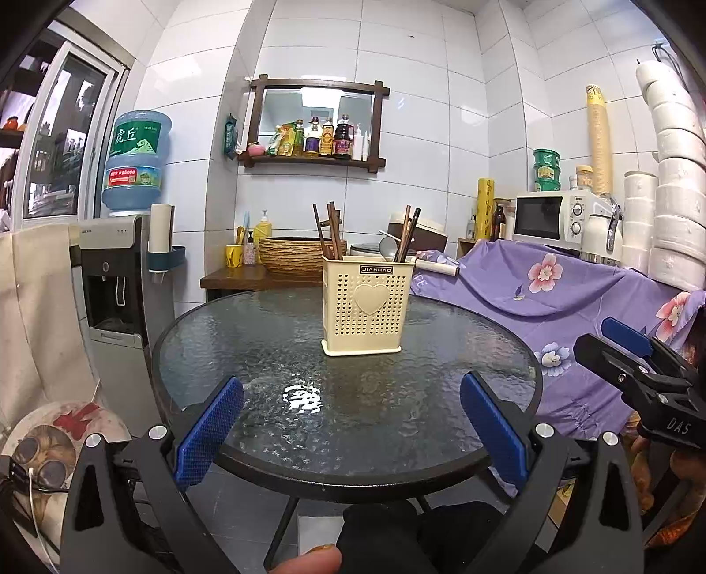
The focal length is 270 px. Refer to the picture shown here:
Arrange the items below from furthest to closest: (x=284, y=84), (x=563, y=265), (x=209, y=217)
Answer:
(x=284, y=84) > (x=209, y=217) > (x=563, y=265)

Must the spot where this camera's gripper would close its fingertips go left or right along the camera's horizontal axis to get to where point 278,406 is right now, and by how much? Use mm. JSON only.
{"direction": "left", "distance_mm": 88}

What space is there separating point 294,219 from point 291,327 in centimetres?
97.4

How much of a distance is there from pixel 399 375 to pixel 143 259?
88.5 centimetres

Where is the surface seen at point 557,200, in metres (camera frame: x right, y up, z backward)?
(0.846, 0.399, -0.831)

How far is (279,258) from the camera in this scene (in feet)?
3.328

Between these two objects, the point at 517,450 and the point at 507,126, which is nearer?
the point at 517,450

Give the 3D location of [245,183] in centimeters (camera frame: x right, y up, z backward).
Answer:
(-57.7, 61.1, -128.4)

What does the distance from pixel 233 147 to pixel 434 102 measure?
1192mm

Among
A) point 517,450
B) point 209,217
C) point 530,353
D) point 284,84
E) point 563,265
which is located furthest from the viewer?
point 284,84

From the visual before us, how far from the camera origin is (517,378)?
14.73 inches

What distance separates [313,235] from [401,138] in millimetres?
752

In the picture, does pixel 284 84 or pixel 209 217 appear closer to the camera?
pixel 209 217

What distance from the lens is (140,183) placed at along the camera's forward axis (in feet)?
2.225

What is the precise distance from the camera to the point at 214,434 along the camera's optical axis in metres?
0.083

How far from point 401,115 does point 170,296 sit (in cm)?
152.3

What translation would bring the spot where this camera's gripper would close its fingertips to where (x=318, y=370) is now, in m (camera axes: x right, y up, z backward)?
(-0.050, -0.073, -0.258)

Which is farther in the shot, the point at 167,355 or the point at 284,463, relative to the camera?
the point at 167,355

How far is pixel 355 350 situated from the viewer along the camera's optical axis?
44.4 centimetres

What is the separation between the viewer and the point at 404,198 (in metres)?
1.424

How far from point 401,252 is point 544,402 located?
2.049 ft

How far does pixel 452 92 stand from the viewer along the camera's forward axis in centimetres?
127.1

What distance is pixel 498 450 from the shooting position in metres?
0.072

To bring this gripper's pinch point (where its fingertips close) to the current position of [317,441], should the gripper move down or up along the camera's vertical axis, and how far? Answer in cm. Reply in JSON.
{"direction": "down", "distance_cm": 11.1}

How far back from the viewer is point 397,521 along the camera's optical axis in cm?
32.1

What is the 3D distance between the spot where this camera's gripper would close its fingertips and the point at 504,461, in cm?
8.3

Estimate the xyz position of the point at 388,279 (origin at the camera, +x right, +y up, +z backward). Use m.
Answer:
(0.055, 0.027, -0.419)
